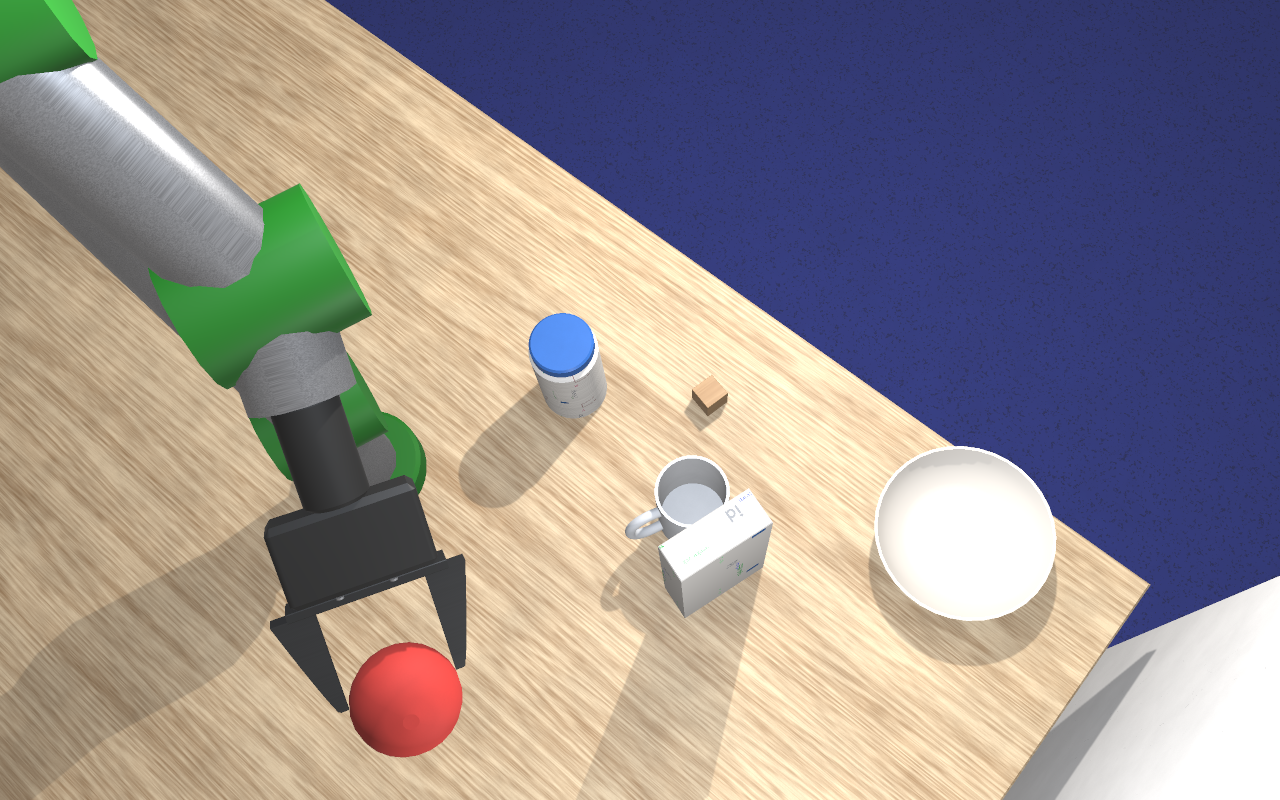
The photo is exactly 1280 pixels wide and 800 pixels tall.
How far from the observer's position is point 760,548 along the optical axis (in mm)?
1016

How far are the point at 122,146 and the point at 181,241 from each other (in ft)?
0.185

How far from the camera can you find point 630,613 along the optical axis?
110.7cm

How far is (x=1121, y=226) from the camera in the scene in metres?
2.090

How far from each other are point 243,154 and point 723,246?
1.015 m

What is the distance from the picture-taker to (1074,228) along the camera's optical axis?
82.42 inches

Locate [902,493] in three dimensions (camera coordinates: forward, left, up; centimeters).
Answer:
(111.5, -25.9, -9.2)

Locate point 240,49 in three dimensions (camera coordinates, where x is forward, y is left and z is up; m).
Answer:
(1.369, 0.485, 0.425)

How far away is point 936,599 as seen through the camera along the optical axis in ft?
3.533

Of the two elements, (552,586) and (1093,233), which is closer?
(552,586)

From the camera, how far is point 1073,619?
1.081 meters

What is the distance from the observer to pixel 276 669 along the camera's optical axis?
3.630ft

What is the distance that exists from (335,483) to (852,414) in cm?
63.7

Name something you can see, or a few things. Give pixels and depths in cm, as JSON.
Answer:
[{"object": "bowl", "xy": [965, 533], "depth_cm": 111.2}, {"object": "mug", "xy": [682, 497], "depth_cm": 114.0}]

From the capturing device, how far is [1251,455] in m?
1.927

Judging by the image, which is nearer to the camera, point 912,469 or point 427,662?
point 427,662

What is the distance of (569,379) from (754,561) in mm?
245

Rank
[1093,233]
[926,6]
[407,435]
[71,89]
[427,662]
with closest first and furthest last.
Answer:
1. [71,89]
2. [427,662]
3. [407,435]
4. [1093,233]
5. [926,6]
